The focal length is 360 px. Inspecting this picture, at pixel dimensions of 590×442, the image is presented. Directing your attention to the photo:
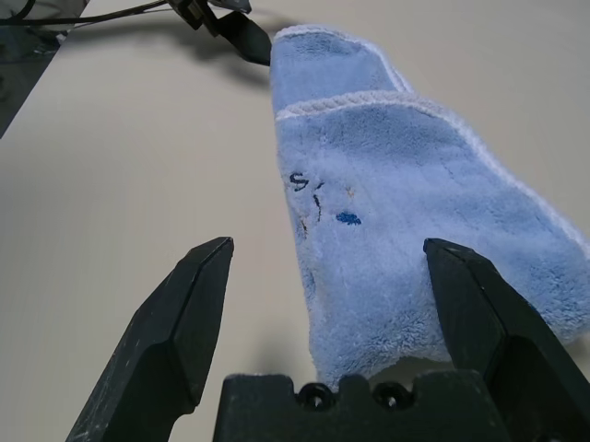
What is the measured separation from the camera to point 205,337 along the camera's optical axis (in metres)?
0.094

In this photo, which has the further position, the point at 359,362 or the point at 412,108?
the point at 412,108

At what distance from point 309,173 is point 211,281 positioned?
7.2 cm

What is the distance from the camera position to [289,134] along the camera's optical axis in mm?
168

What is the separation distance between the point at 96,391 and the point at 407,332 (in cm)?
8.4

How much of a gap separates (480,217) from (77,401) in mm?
159

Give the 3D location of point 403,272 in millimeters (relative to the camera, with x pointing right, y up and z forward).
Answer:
(37, -17, 120)

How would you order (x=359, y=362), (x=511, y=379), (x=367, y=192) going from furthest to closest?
(x=367, y=192), (x=359, y=362), (x=511, y=379)

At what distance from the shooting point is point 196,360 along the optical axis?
87 millimetres

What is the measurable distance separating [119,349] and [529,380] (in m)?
0.083

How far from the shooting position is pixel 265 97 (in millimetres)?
259

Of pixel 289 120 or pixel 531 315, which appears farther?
pixel 289 120

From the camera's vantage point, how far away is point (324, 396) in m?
0.065

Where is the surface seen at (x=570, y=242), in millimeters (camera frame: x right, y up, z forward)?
(95, -7, 123)

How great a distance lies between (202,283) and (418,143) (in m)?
0.125

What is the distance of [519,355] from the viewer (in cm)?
7.4

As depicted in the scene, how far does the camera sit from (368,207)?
0.473 ft

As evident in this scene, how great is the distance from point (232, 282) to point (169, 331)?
0.079 metres

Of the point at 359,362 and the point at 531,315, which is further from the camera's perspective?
the point at 359,362

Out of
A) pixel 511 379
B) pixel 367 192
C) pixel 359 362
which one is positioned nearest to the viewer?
pixel 511 379

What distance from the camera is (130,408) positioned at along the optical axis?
0.214ft

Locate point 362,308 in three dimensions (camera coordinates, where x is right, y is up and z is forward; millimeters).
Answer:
(22, -27, 113)

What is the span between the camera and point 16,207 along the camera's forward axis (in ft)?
0.602
